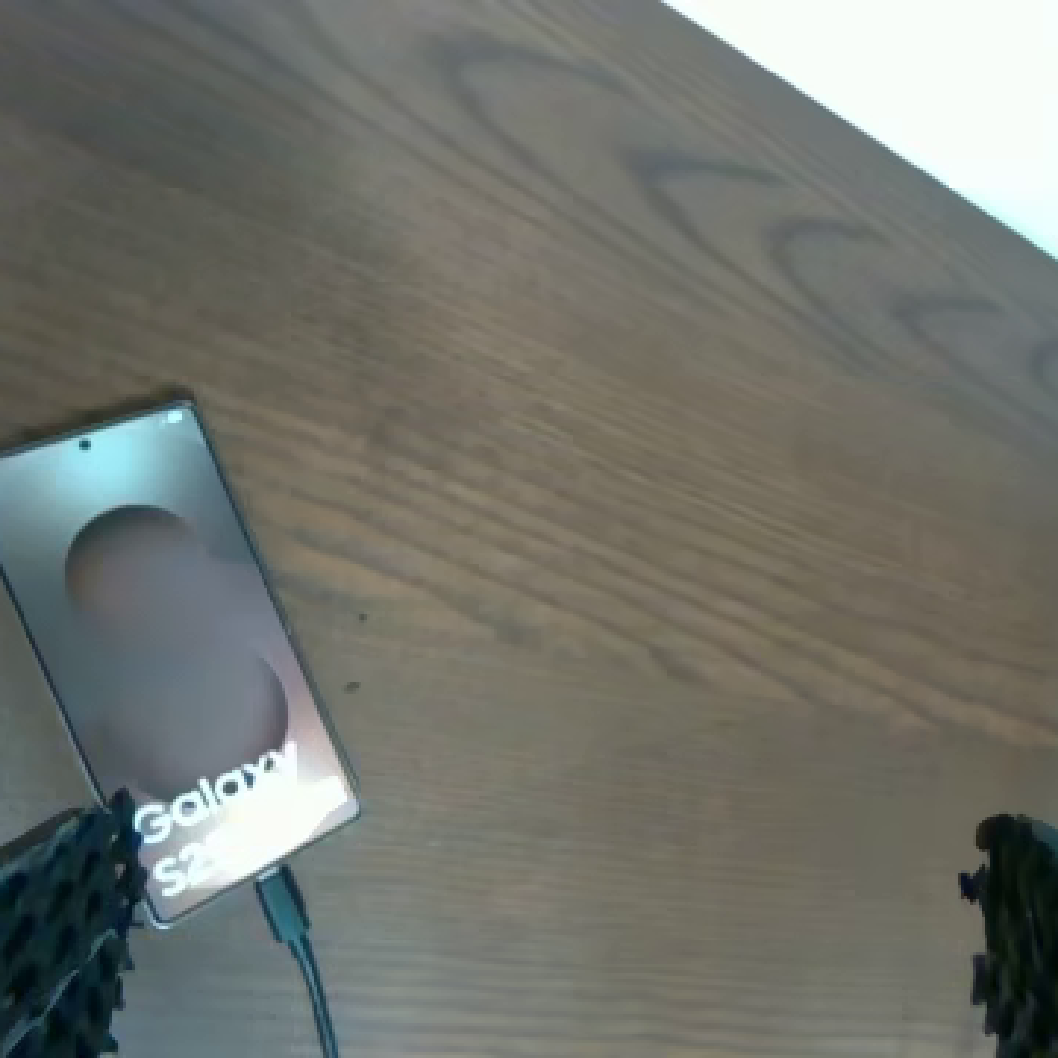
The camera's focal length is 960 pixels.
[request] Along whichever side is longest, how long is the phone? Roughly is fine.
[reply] 0.16 m
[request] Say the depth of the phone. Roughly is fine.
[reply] 0.32 m
